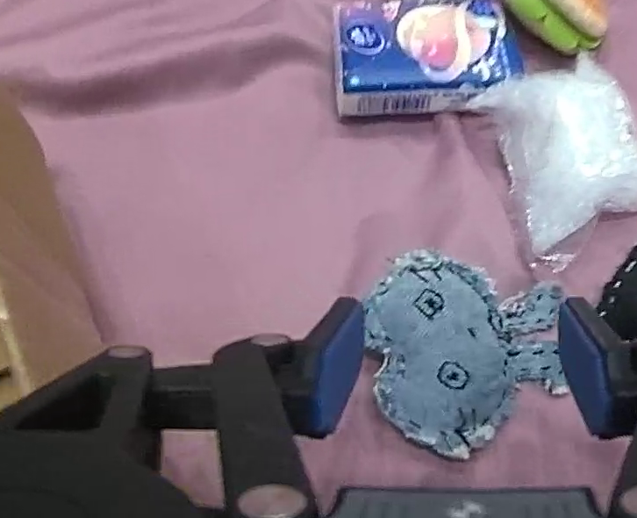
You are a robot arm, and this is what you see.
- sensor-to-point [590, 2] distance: 24.9 cm.
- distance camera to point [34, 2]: 29.1 cm.
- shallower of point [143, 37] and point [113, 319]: Point [113, 319].
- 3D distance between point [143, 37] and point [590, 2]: 19.9 cm.
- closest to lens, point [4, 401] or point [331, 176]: Point [4, 401].
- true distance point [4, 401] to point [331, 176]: 15.2 cm.
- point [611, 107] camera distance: 22.0 cm.
